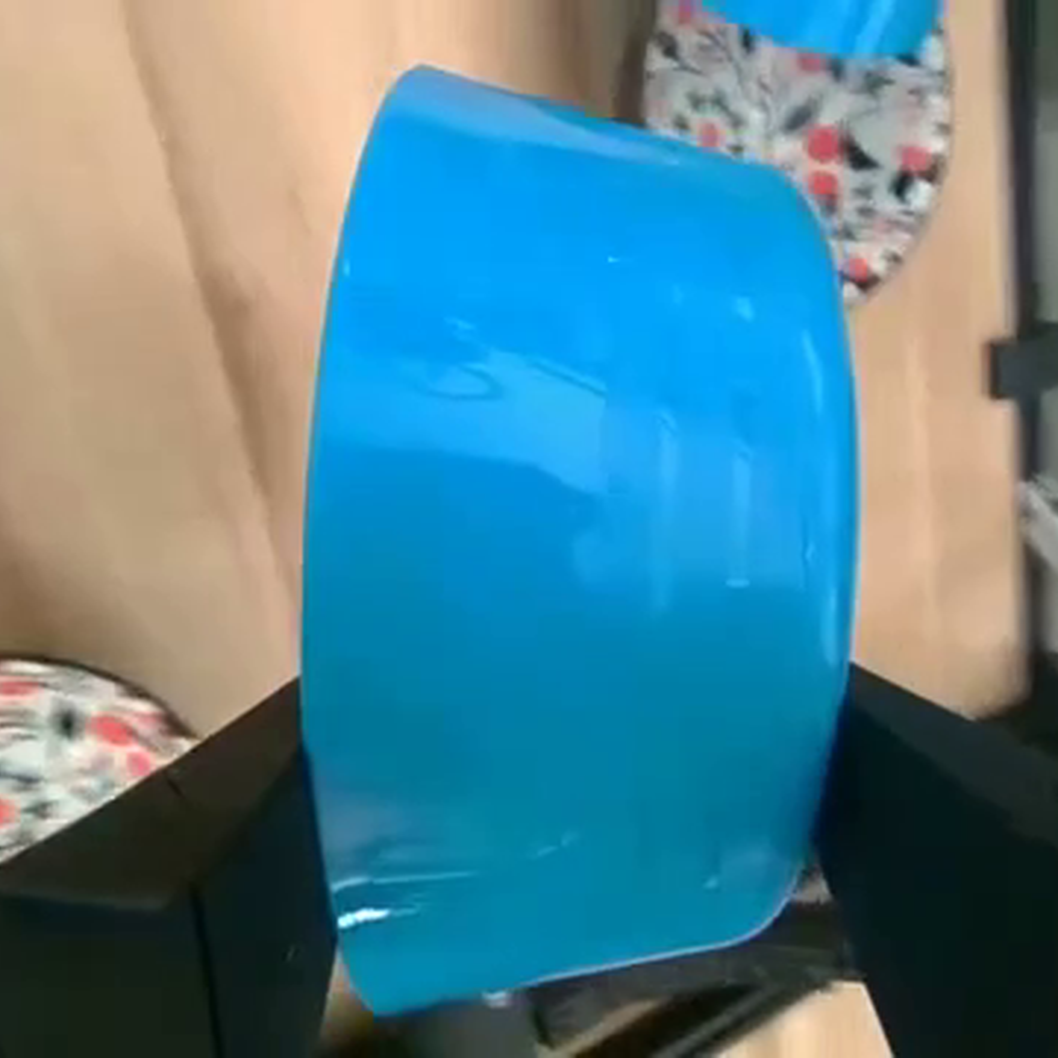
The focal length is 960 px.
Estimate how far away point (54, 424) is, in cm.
25.7
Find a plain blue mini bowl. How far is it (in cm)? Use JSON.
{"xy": [580, 574], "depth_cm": 7.7}
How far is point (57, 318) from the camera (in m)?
0.253
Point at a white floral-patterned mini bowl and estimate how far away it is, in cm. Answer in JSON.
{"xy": [833, 119], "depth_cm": 32.4}
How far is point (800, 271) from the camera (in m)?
0.088
